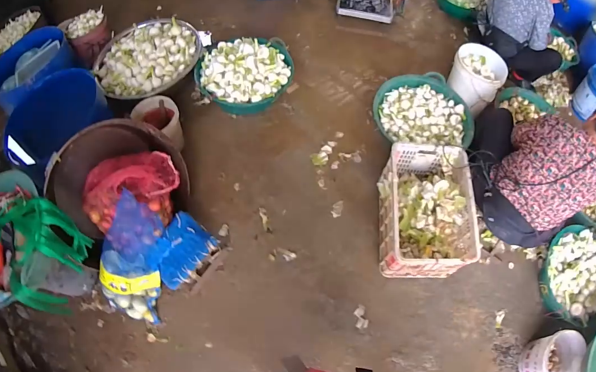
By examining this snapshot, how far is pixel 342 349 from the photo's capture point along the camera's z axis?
1.248m

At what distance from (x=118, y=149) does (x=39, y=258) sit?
0.583 metres

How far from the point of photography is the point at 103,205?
3.892 ft

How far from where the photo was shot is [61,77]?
4.079ft

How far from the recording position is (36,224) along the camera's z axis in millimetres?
900

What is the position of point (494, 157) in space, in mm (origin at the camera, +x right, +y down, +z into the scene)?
(741, -94, 1144)

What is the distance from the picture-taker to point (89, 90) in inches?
50.31

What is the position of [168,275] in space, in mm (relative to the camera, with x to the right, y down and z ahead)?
(-501, 352, 1232)

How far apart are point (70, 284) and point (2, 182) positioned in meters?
0.519

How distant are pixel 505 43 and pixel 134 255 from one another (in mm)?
2155

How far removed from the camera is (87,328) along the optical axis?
1.263m

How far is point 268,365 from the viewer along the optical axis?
1.224 metres

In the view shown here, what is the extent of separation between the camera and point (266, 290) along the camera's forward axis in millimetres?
1353

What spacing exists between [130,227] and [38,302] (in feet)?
1.698

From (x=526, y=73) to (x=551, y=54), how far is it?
8.38 inches

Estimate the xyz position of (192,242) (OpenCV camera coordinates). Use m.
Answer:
(-0.387, 0.212, 1.218)

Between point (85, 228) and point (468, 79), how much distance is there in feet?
6.370

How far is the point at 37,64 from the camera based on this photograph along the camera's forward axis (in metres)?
1.436
